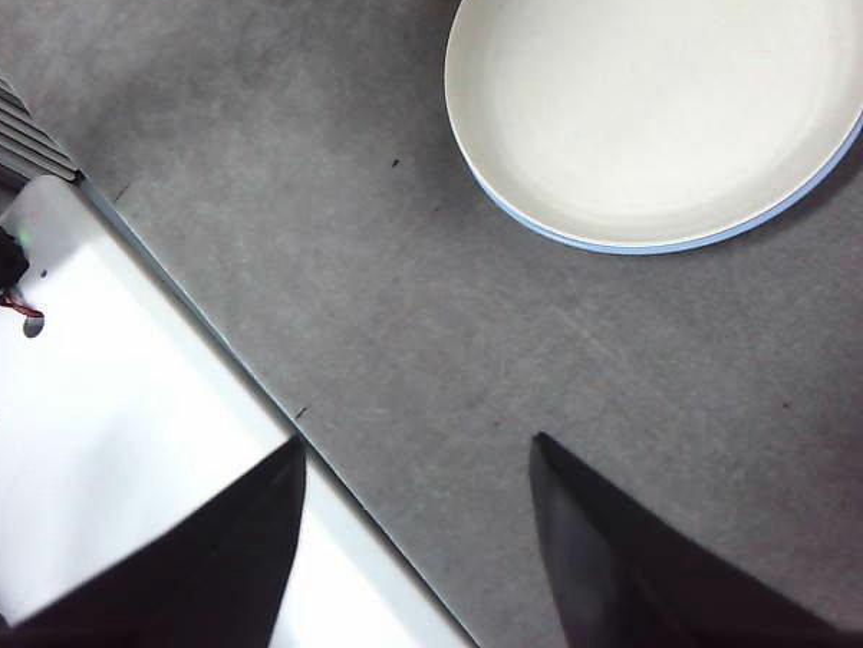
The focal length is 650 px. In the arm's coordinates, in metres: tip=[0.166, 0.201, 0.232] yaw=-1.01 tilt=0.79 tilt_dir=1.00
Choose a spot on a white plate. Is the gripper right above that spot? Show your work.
White plate: at (648, 105)
Where the gripper would land: (587, 499)
Gap right in the picture ≈ 0.048 m
Gap up in the picture ≈ 0.193 m
Picture right, in the arm's axes = (cos(yaw), sin(yaw)) = (cos(-1.01), sin(-1.01)) = (0.532, -0.847)
Picture up, in the arm's axes = (-sin(yaw), cos(yaw)) = (0.847, 0.532)
Move = gap right × picture right + gap up × picture up = 0.048 × (0.532, -0.847) + 0.193 × (0.847, 0.532) = (0.189, 0.062) m
New position = tip + move = (0.166, 0.201) + (0.189, 0.062) = (0.355, 0.263) m
Distance to move = √(0.189² + 0.062²) = 0.199 m
Lined up (within 0.02 m)? 0.199 ≥ 0.02, so no
